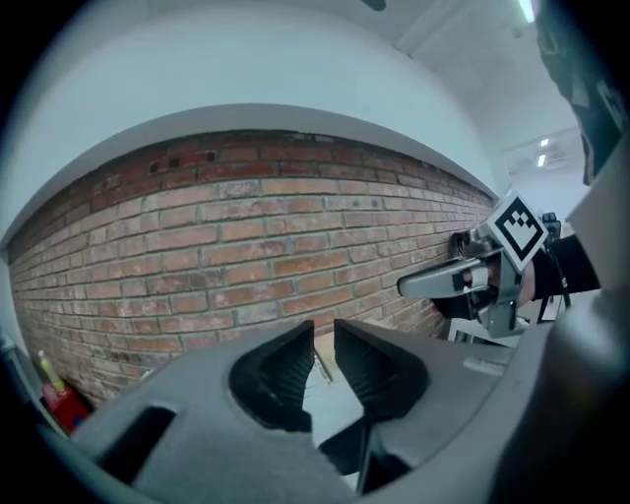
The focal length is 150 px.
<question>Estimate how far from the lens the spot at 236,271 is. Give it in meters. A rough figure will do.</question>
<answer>0.36</answer>
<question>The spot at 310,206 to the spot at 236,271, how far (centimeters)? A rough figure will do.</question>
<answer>28</answer>
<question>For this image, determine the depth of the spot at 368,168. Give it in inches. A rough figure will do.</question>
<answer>20</answer>
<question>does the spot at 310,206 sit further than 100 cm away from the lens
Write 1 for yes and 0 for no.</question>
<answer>0</answer>
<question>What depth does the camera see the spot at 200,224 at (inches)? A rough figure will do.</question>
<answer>13</answer>
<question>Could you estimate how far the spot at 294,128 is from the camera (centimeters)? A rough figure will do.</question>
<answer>36</answer>
